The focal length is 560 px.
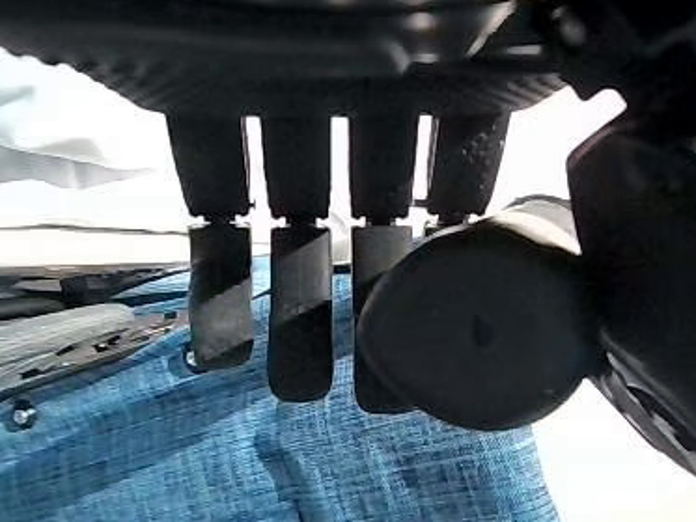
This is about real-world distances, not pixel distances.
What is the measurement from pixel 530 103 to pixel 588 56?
0.018 metres

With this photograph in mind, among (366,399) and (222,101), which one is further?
(366,399)

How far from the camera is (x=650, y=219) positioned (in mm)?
66

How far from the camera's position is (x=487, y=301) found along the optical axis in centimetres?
8.0

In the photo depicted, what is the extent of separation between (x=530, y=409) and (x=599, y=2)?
0.053 metres

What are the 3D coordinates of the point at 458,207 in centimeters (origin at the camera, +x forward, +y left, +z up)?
(12.9, -2.5, 1.2)

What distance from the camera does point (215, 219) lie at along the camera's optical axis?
5.14 inches

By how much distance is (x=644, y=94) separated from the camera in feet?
0.213

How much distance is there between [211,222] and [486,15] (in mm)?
81

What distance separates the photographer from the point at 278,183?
0.123 metres

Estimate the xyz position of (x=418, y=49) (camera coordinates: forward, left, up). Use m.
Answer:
(0.071, -0.009, 0.025)

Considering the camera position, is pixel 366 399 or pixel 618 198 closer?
pixel 618 198

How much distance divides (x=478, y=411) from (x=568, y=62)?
4.9 cm

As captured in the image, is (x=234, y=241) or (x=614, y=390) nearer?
(x=614, y=390)

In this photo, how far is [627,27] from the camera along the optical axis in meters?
0.064

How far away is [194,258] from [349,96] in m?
0.066

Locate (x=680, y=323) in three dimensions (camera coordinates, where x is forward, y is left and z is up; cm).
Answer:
(6.7, -4.0, -0.8)

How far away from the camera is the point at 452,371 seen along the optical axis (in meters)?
0.083

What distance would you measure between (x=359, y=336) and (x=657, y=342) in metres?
0.043

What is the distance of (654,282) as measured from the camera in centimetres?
6.9

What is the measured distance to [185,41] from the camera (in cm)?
6.8
